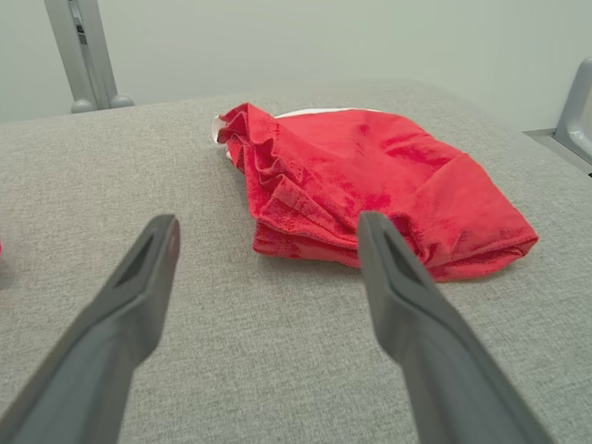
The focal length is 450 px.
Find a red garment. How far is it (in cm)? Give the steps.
Position in the image: (338, 163)
Edges: (242, 171), (519, 212)
Span in the image = √((519 - 242)² + (212 - 171)²) = 280 px
True span ≈ 15.5 cm
Distance from the camera = focal length · true span / span in the image = 450 · 15.5 / 280 = 24.9 cm
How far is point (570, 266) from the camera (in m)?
0.252
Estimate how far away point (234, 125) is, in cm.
28.8
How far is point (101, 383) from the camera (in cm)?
6.7
